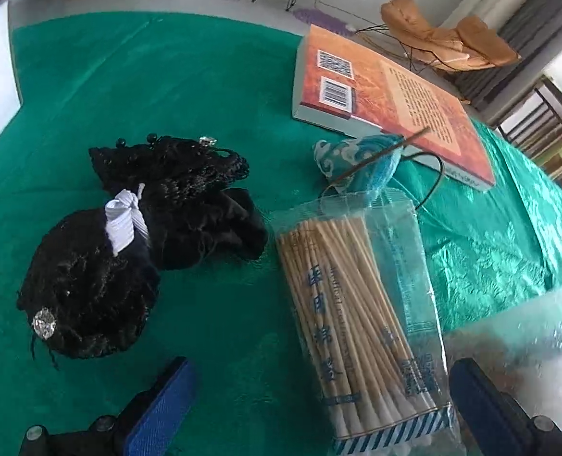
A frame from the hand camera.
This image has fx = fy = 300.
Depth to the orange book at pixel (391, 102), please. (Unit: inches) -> ~8.9 inches
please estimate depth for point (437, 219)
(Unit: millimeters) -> ~202 millimeters
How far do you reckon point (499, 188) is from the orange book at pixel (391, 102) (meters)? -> ~0.171 meters
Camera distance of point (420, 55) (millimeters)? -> ~1424 millimeters
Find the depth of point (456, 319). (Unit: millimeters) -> ~158 millimeters
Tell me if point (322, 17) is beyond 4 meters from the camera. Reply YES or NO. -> NO
